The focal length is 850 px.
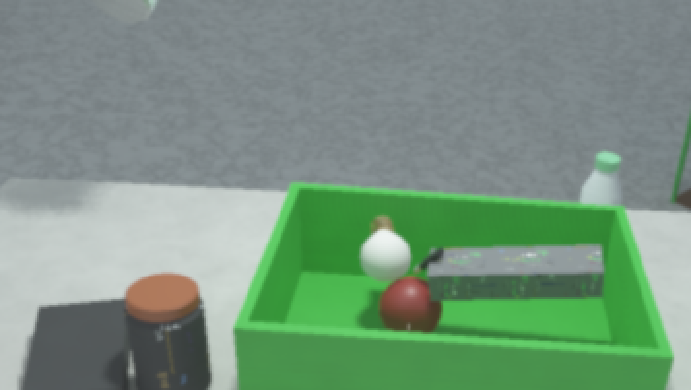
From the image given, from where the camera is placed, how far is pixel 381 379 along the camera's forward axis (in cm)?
78.3

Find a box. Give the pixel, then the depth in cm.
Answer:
(517, 274), 87.7 cm

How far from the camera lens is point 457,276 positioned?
89.2 cm

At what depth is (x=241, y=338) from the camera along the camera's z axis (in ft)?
2.56

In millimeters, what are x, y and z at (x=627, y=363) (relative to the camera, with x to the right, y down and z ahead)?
(257, 153, 742)

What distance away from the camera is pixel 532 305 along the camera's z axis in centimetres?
101.5

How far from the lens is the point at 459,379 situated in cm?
77.3

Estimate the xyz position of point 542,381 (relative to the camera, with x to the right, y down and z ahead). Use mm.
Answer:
(182, 173, 762)

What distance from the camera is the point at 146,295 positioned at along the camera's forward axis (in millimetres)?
827

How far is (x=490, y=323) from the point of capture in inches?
38.68

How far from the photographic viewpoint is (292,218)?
0.99 meters

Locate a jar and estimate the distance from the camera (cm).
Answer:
(167,338), 81.7 cm
